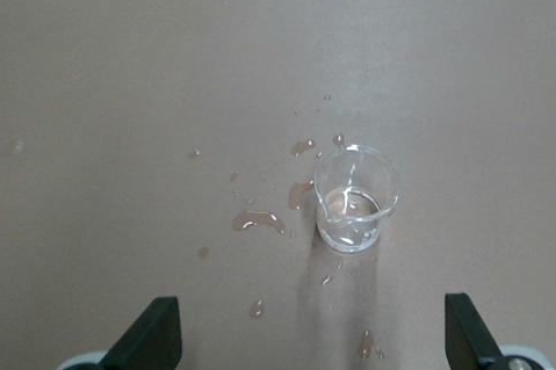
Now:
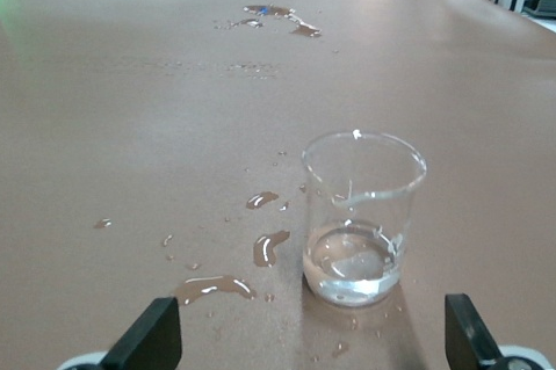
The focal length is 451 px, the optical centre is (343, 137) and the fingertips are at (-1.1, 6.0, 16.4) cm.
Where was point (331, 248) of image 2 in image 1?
[337, 205]
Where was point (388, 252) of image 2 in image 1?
[373, 222]
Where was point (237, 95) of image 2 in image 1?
[303, 15]
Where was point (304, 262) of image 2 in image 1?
[317, 213]
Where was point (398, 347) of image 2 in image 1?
[363, 285]
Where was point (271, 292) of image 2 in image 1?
[294, 230]
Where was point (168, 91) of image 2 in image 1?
[246, 5]
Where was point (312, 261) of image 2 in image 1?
[322, 214]
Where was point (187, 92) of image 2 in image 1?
[261, 8]
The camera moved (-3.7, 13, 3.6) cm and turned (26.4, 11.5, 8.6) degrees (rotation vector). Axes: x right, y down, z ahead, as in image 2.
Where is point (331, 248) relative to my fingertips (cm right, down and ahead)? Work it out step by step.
In image 1: (337, 205)
Lens distortion: small
Corrected for the turn = (337, 205) rotated by (-26.4, -11.5, -8.6) degrees = (264, 465)
Disparity in y = 465 − 248 = 217 px
Pixels from centre = 465 − 137 = 328 px
Depth = (focal length × move down − pixels from centre × move ahead) ÷ disparity = (451 × 13 − 328 × 3.6) ÷ 217 = (5863 − 1180.8) ÷ 217 = 4682.2 ÷ 217 = 21.6 cm
Right of the camera = (x − centre x) × depth ÷ focal length = (331 − 343) × 21.6 ÷ 451 = -0.6 cm
Down from the camera = (y − centre y) × depth ÷ focal length = (248 − 137) × 21.6 ÷ 451 = 5.3 cm
Offset = (right, down, depth) − fingertips = (-0.6, 5.3, 21.6) − (-1.1, 6.0, 16.4) = (0.5, -0.7, 5.2) cm
Between the fingers? no
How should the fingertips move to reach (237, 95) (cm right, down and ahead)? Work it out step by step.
In image 1: (303, 15)
Lens distortion: small
Corrected for the turn = (303, 15) rotated by (-26.4, -11.5, -8.6) degrees = (206, 241)
Disparity in y = 241 − 95 = 146 px
Pixels from centre = 241 − 137 = 104 px
Depth = (focal length × move down − pixels from centre × move ahead) ÷ disparity = (451 × 13 − 104 × 3.6) ÷ 146 = (5863 − 374.4) ÷ 146 = 5488.6 ÷ 146 = 37.6 cm
Right of the camera = (x − centre x) × depth ÷ focal length = (237 − 343) × 37.6 ÷ 451 = -8.8 cm
Down from the camera = (y − centre y) × depth ÷ focal length = (95 − 137) × 37.6 ÷ 451 = -3.5 cm
Offset = (right, down, depth) − fingertips = (-8.8, -3.5, 37.6) − (-1.1, 6.0, 16.4) = (-7.7, -9.5, 21.2) cm
Between the fingers? no
